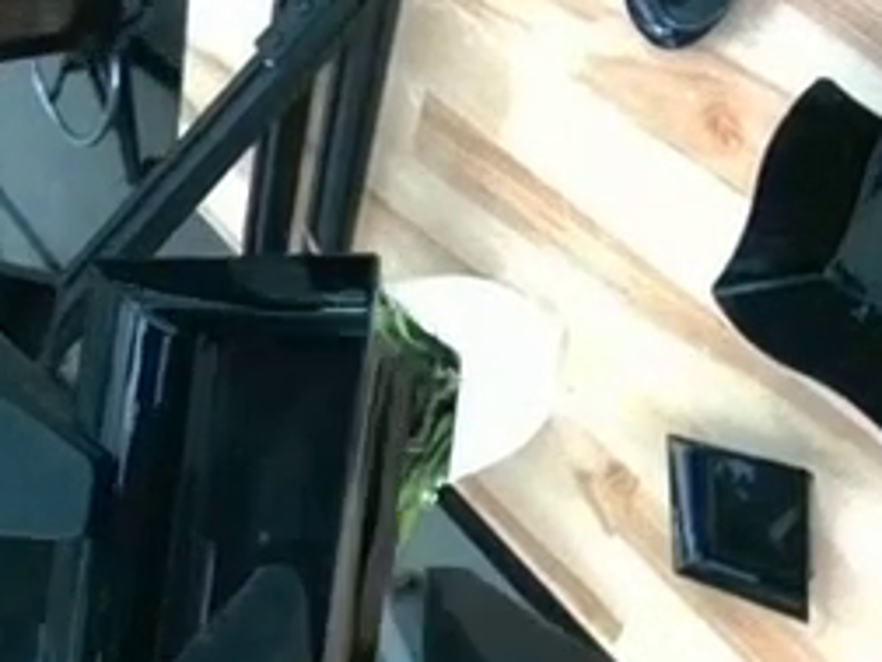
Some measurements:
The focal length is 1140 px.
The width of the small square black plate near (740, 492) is 5.3cm.
